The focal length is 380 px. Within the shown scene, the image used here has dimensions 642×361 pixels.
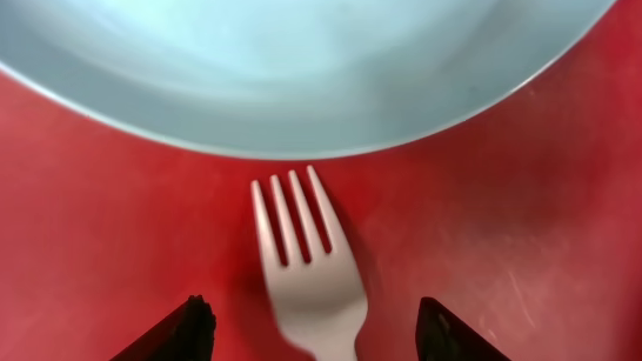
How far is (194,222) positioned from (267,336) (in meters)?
0.044

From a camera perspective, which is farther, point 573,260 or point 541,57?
point 573,260

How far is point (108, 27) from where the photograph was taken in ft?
0.294

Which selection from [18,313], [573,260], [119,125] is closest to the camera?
[119,125]

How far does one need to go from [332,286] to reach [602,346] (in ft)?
0.387

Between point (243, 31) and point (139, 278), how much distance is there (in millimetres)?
74

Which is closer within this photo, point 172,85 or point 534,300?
point 172,85

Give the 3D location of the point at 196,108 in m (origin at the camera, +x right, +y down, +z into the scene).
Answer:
(-0.030, -0.017, 0.093)

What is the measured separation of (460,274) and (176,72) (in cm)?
10.6

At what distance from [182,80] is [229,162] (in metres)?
0.025

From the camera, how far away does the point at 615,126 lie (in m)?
0.126

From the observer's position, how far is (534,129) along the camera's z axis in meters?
0.121

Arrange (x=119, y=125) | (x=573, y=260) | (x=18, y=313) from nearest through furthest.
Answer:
(x=119, y=125)
(x=18, y=313)
(x=573, y=260)

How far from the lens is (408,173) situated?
11.6cm

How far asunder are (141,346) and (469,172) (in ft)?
0.328

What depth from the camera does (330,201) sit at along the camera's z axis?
11.3 centimetres

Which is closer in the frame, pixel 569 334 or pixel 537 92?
pixel 537 92

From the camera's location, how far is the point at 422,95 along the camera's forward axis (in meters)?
0.097

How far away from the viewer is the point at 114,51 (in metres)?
0.090

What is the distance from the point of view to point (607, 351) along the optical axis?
0.149 m

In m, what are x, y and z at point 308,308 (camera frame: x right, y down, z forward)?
(-0.004, 0.037, 0.110)

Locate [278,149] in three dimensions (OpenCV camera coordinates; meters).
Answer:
(-0.010, -0.007, 0.091)

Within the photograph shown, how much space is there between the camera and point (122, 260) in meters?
0.106
